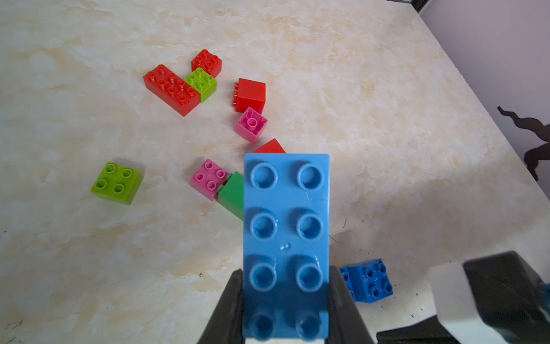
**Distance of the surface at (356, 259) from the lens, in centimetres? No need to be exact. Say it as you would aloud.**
Twenty-nine centimetres.

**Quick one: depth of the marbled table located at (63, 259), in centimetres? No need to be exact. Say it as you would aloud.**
Twenty-one centimetres.

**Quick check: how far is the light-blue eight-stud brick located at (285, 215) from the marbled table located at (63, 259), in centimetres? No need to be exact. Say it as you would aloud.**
Twenty-four centimetres.

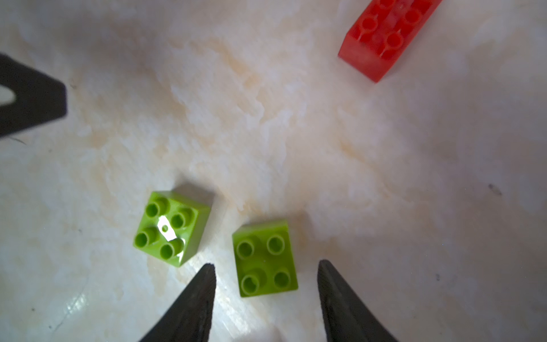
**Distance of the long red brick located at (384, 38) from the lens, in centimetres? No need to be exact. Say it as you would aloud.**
Eleven centimetres.

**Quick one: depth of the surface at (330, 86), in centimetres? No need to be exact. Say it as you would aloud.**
Thirteen centimetres.

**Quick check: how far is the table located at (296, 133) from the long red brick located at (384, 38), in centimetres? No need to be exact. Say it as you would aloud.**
Seven centimetres.

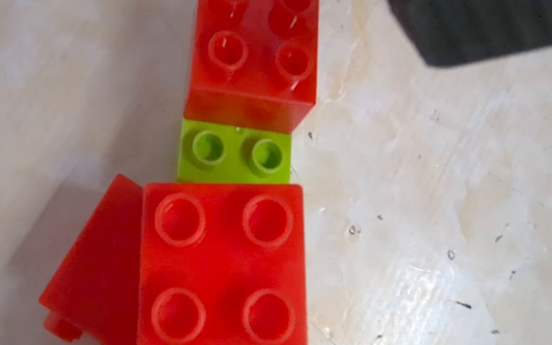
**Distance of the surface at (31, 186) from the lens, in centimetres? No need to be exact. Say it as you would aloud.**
Fifteen centimetres.

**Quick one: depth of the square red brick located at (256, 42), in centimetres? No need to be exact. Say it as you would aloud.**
Twelve centimetres.

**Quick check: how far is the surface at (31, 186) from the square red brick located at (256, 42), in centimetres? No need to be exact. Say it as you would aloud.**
Nine centimetres.

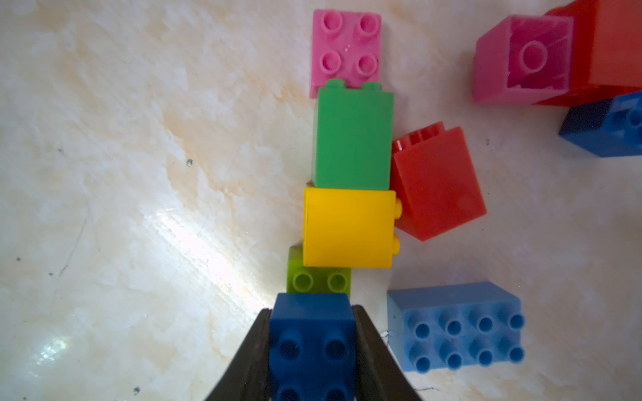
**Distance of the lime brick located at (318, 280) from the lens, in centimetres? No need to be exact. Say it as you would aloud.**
Ten centimetres.

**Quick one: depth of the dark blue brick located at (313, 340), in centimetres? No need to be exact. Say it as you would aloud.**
Eight centimetres.

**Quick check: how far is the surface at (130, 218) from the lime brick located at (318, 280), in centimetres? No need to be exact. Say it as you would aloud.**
Eleven centimetres.

